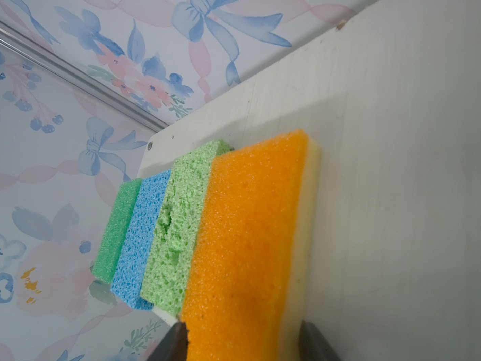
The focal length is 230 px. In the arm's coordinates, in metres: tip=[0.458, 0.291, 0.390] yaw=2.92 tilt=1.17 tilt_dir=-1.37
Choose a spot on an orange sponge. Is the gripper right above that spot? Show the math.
Orange sponge: pixel (244, 296)
Spot straight below the gripper: (249, 335)
Error right in the picture ≈ -0.001 m
Error up in the picture ≈ 0.014 m
Picture right, in the arm's axes = (cos(yaw), sin(yaw)) = (cos(2.92), sin(2.92)) = (-0.976, 0.220)
Picture up, in the arm's axes = (-sin(yaw), cos(yaw)) = (-0.220, -0.976)
Move = error right * picture right + error up * picture up = -0.001 * (-0.976, 0.220) + 0.014 * (-0.220, -0.976) = (-0.002, -0.014) m
Goal = tip + move = (0.458, 0.291) + (-0.002, -0.014) = (0.456, 0.277) m
Distance to move = sqrt((-0.002)^2 + (-0.014)^2) = 0.014 m
Lined up (within 0.02 m)? 0.014 < 0.02, so yes
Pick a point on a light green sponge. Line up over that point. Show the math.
Light green sponge: pixel (179, 218)
Spot straight below the gripper: (249, 335)
Error right in the picture ≈ -0.066 m
Error up in the picture ≈ 0.075 m
Picture right, in the arm's axes = (cos(yaw), sin(yaw)) = (cos(2.92), sin(2.92)) = (-0.976, 0.220)
Picture up, in the arm's axes = (-sin(yaw), cos(yaw)) = (-0.220, -0.976)
Move = error right * picture right + error up * picture up = -0.066 * (-0.976, 0.220) + 0.075 * (-0.220, -0.976) = (0.048, -0.088) m
Goal = tip + move = (0.458, 0.291) + (0.048, -0.088) = (0.506, 0.203) m
Distance to move = sqrt(0.048^2 + (-0.088)^2) = 0.100 m
Already lined up (within 0.02 m)? 0.100 >= 0.02, so no
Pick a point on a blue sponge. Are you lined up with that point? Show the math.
Blue sponge: pixel (131, 265)
Spot straight below the gripper: (249, 335)
Error right in the picture ≈ -0.153 m
Error up in the picture ≈ 0.061 m
Picture right, in the arm's axes = (cos(yaw), sin(yaw)) = (cos(2.92), sin(2.92)) = (-0.976, 0.220)
Picture up, in the arm's axes = (-sin(yaw), cos(yaw)) = (-0.220, -0.976)
Move = error right * picture right + error up * picture up = -0.153 * (-0.976, 0.220) + 0.061 * (-0.220, -0.976) = (0.136, -0.093) m
Goal = tip + move = (0.458, 0.291) + (0.136, -0.093) = (0.594, 0.198) m
Distance to move = sqrt(0.136^2 + (-0.093)^2) = 0.165 m
Lined up (within 0.02 m)? 0.165 >= 0.02, so no
